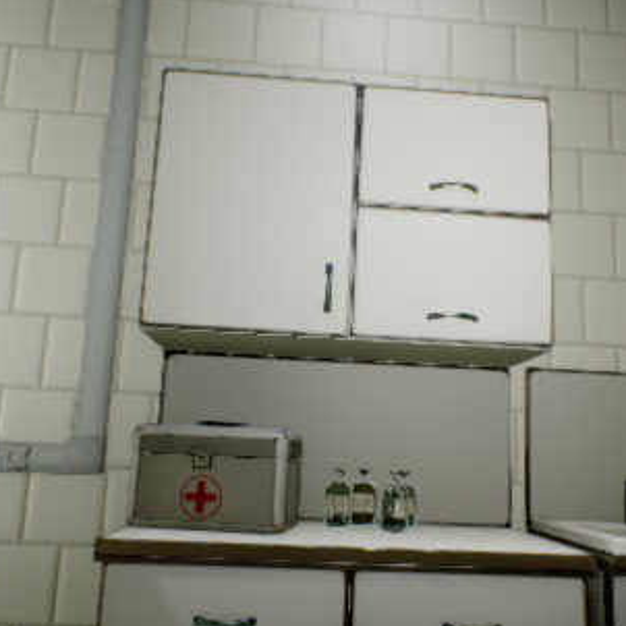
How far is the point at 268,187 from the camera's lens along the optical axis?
6.54 feet

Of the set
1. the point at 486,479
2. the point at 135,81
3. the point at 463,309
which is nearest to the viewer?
the point at 463,309

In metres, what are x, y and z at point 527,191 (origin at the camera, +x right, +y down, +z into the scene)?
(0.66, -0.37, 2.01)

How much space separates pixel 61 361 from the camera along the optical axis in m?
2.28

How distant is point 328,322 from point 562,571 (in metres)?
0.89

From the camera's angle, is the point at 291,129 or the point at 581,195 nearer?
the point at 291,129

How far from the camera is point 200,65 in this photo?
2.53 meters

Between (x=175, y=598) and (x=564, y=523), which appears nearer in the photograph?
(x=175, y=598)

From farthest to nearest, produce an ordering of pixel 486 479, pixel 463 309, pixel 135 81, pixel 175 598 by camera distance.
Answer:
1. pixel 135 81
2. pixel 486 479
3. pixel 463 309
4. pixel 175 598

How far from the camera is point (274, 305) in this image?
1.92 m

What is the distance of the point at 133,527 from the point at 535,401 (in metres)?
1.38

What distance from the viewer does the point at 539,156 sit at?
204 cm

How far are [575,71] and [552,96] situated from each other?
15cm

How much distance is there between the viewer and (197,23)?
101 inches

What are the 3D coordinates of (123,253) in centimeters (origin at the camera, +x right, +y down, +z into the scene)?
(-65, -20, 233)

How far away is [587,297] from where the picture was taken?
7.81 feet

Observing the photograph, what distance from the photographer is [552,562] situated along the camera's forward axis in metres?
1.57

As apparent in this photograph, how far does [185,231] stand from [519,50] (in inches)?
60.6

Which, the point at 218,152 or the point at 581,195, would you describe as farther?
the point at 581,195

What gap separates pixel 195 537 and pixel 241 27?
74.0 inches

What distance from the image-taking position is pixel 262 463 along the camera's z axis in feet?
5.86

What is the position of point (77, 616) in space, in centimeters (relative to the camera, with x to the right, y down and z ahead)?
(-74, 97, 211)

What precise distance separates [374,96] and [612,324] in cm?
118
